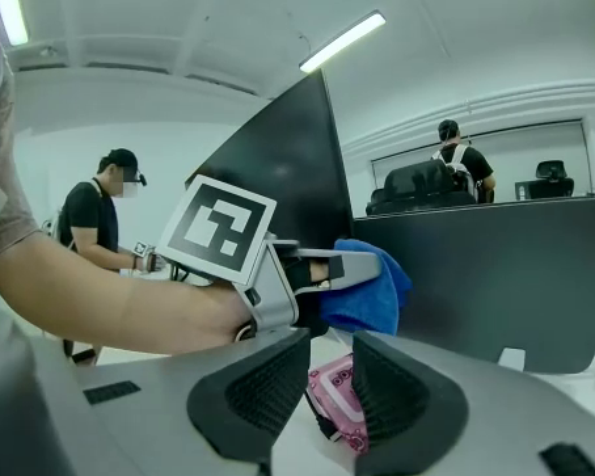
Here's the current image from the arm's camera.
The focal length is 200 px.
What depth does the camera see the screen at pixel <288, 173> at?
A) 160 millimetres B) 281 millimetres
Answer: B) 281 millimetres
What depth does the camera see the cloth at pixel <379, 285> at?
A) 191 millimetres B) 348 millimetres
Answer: A) 191 millimetres
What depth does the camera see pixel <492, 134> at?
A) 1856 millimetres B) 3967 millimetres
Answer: A) 1856 millimetres
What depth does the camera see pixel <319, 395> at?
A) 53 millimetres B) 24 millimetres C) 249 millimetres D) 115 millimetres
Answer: C) 249 millimetres
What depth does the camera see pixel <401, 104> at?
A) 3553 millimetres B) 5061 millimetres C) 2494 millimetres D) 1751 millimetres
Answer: C) 2494 millimetres
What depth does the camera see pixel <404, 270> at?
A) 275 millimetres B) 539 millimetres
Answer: A) 275 millimetres
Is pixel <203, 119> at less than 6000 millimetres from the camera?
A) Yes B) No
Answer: A) Yes
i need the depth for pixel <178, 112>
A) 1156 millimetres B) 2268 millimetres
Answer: B) 2268 millimetres
